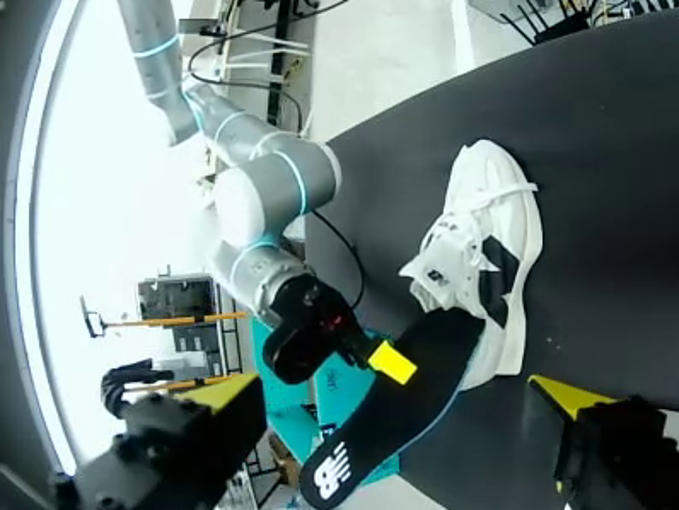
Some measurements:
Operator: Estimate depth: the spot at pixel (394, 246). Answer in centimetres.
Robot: 60.1 centimetres
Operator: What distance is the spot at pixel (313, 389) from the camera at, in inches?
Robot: 38.2 inches
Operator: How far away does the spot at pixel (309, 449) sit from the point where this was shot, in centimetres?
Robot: 71.3 centimetres
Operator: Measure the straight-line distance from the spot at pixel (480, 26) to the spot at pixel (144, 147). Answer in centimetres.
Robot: 281.4 centimetres
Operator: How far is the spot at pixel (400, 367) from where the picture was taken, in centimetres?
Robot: 30.7 centimetres
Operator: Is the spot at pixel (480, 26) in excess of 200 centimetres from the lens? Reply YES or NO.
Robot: NO
